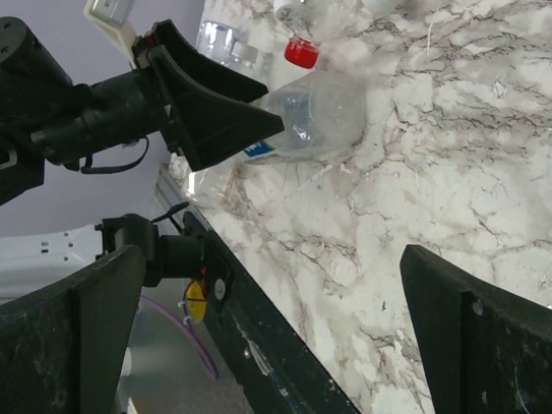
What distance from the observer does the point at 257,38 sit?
1.894ft

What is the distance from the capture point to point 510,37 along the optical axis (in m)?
0.276

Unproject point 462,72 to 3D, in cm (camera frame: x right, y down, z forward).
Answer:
(13.2, -9.6, 30.6)

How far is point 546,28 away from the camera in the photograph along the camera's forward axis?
25.7 centimetres

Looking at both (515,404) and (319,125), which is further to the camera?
(319,125)

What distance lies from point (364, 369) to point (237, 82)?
0.296m

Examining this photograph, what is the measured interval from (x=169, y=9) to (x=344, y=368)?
67.0 centimetres

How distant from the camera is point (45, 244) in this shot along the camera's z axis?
1.815 feet

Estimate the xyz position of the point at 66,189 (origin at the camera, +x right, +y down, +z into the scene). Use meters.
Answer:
(-0.387, -0.032, 0.824)

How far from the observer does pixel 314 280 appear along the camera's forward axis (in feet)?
1.435

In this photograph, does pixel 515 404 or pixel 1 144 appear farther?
pixel 1 144

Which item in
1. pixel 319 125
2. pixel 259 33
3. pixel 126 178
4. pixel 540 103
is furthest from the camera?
pixel 126 178

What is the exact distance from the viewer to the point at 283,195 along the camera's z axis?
49.7 centimetres

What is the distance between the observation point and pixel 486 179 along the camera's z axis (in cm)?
28.6

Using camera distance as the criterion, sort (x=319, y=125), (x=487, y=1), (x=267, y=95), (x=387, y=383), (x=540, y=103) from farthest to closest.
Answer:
(x=267, y=95) → (x=319, y=125) → (x=387, y=383) → (x=487, y=1) → (x=540, y=103)

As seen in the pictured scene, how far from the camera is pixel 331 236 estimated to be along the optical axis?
0.419 meters

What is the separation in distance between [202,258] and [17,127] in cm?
33.5

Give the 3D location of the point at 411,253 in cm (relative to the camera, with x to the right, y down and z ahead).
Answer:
(4.3, 1.5, 13.8)

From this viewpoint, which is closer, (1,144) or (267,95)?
(1,144)

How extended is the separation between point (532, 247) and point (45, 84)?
1.147 ft

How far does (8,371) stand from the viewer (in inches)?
3.10

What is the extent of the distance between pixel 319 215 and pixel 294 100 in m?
0.117

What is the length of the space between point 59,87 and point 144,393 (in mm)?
701
